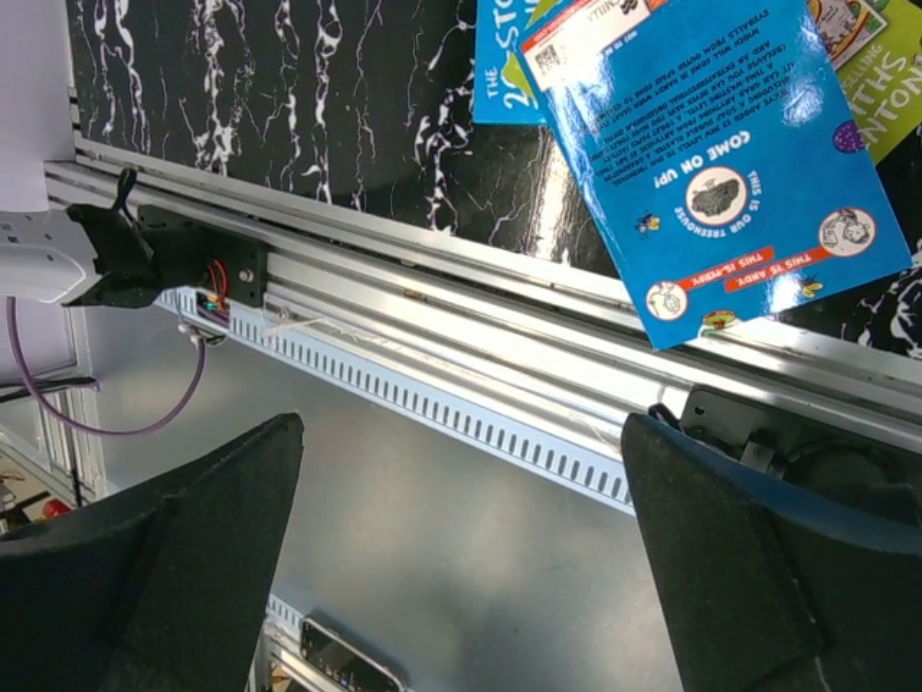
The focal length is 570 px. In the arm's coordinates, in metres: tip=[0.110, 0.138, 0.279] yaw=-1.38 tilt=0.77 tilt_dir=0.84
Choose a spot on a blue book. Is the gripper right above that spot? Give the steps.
Blue book: pixel (699, 116)
Where the gripper would land: (652, 295)
Gap right in the picture ≈ 0.019 m
Gap up in the picture ≈ 0.094 m
Picture right, in the arm's axes = (cos(yaw), sin(yaw)) = (cos(-1.38), sin(-1.38)) = (0.190, -0.982)
Picture up, in the arm's axes = (-sin(yaw), cos(yaw)) = (0.982, 0.190)
Move = gap right × picture right + gap up × picture up = 0.019 × (0.190, -0.982) + 0.094 × (0.982, 0.190) = (0.096, -0.001) m
Target = tip + move = (0.110, 0.138) + (0.096, -0.001) = (0.206, 0.137) m
Length of the move = √(0.096² + (-0.001)²) = 0.096 m
Lined up (within 0.02 m)? 0.096 ≥ 0.02, so no
